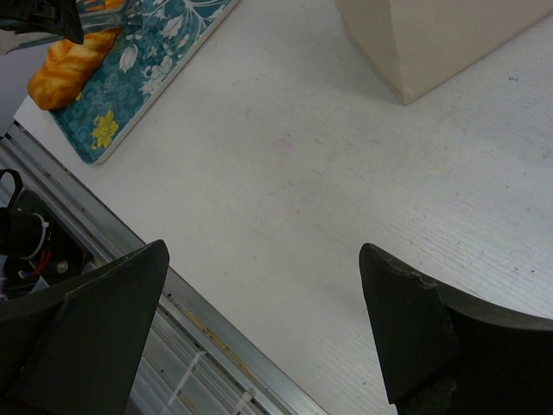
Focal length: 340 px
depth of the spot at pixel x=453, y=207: 0.296 m
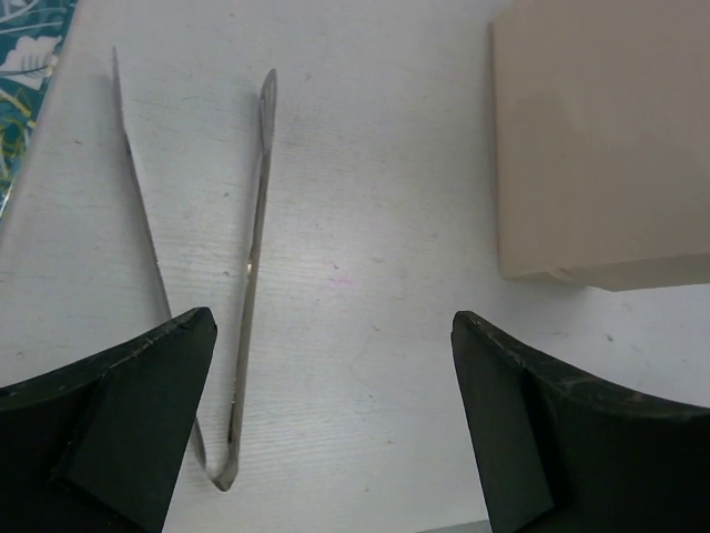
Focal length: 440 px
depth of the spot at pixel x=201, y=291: 0.291 m
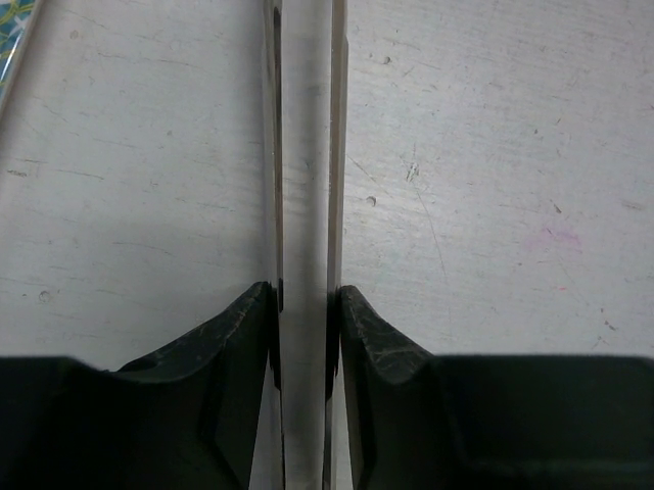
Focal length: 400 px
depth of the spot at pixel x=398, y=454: 0.029 m
